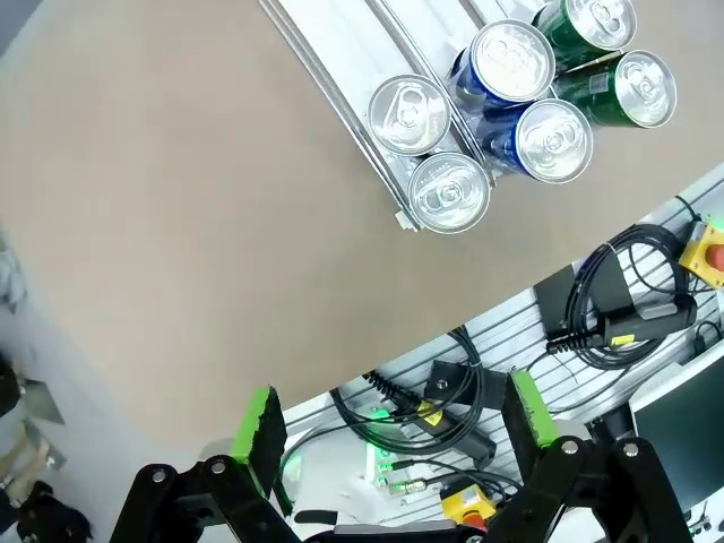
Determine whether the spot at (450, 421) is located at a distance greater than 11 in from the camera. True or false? true
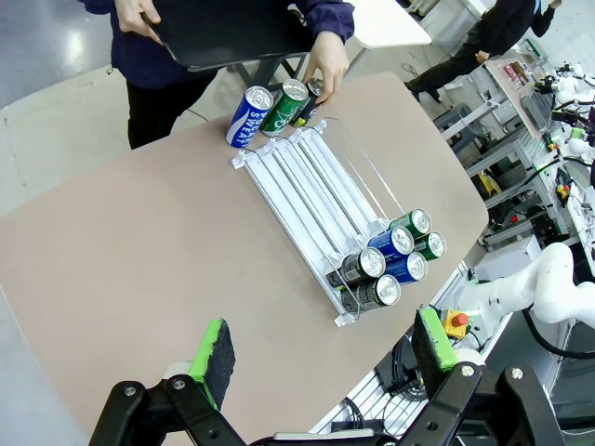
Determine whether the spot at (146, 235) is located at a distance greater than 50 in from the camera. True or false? false
